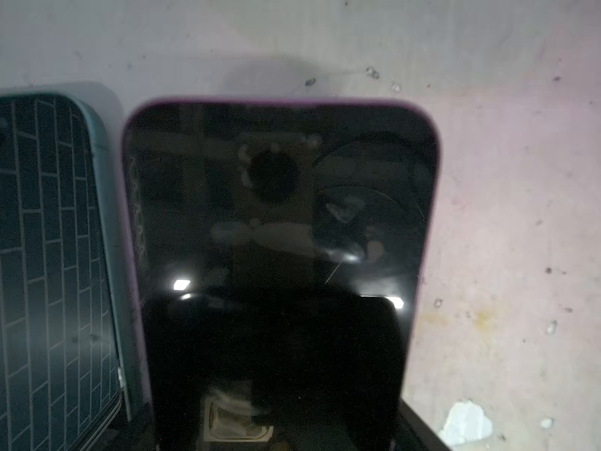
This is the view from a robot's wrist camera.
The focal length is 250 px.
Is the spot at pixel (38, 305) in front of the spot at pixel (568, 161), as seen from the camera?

Yep

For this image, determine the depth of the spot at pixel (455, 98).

0.097 m from the camera.

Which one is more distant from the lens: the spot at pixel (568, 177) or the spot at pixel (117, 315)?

the spot at pixel (568, 177)

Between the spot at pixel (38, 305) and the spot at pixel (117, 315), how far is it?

Straight line: 0.033 m.

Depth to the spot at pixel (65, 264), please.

It's 0.081 m away.

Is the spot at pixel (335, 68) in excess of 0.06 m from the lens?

Yep

